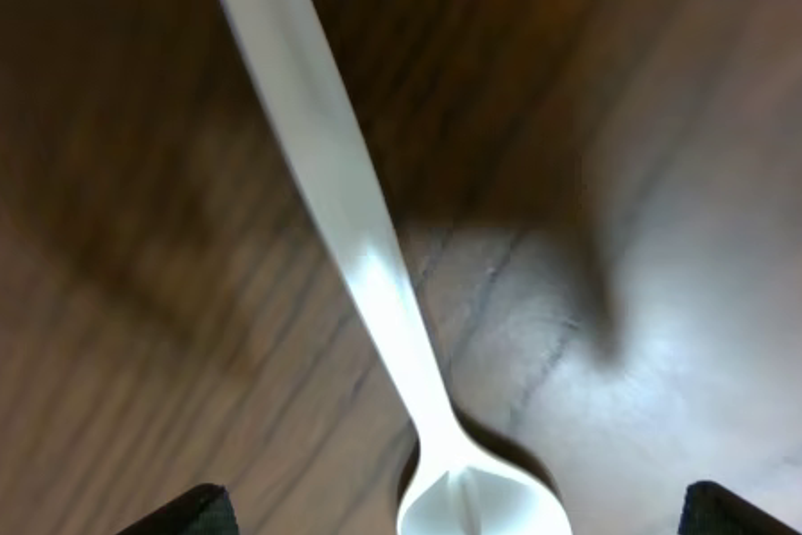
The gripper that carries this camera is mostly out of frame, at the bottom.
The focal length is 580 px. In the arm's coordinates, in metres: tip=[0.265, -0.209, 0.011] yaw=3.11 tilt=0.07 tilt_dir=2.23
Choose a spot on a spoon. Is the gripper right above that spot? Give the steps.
Spoon: at (482, 519)
Spot straight below the gripper: (442, 454)
Error right in the picture ≈ 0.008 m
Error up in the picture ≈ -0.019 m
Picture right, in the arm's axes = (cos(yaw), sin(yaw)) = (cos(3.11), sin(3.11)) = (-1.000, 0.032)
Picture up, in the arm's axes = (-sin(yaw), cos(yaw)) = (-0.032, -1.000)
Move = error right × picture right + error up × picture up = 0.008 × (-1.000, 0.032) + (-0.019) × (-0.032, -1.000) = (-0.007, 0.019) m
Target = tip + move = (0.265, -0.209) + (-0.007, 0.019) = (0.258, -0.190) m
Length of the move = √((-0.007)² + 0.019²) = 0.02025 m
Lined up (within 0.02 m)? 0.02025 ≥ 0.02, so no
